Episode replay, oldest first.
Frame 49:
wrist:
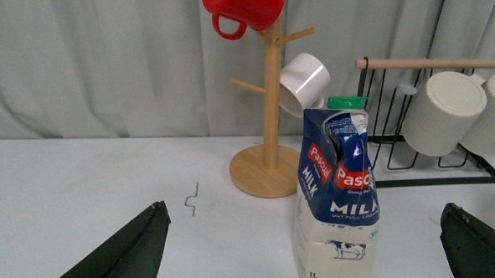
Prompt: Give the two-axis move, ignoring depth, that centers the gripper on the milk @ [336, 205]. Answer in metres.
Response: 0.049 m right, 0.122 m down

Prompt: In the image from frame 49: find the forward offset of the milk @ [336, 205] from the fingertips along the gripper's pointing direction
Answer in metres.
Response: About 0.136 m

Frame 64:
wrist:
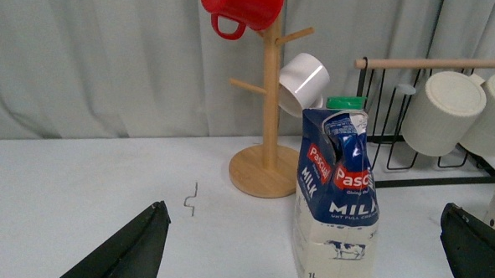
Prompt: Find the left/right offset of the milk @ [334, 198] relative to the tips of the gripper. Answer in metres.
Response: 0.046 m right

